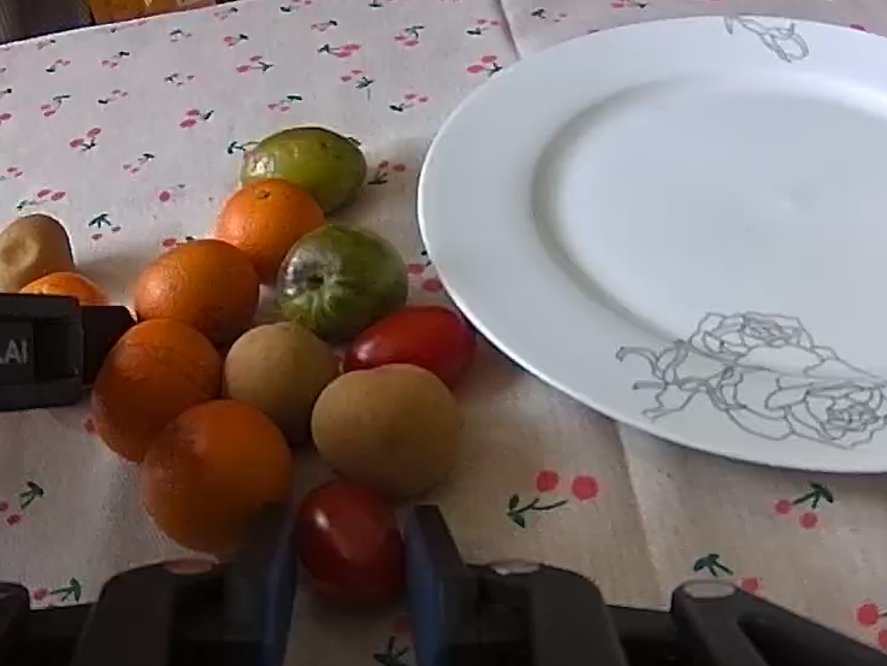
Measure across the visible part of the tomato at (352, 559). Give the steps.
Physical span ~ 2.4 cm
Endpoints: (352, 483), (352, 608)
Span in pixels = 608 - 483 = 125 px
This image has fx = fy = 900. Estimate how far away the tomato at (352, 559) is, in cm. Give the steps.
Distance = focal length * physical span / span in pixels = 900 * 2.4 / 125 = 17.3 cm
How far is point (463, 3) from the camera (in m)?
0.37
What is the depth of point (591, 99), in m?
0.27
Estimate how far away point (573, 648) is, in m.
0.08
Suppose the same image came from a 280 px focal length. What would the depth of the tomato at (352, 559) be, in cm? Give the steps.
Distance = focal length * physical span / span in pixels = 280 * 2.4 / 125 = 5.4 cm
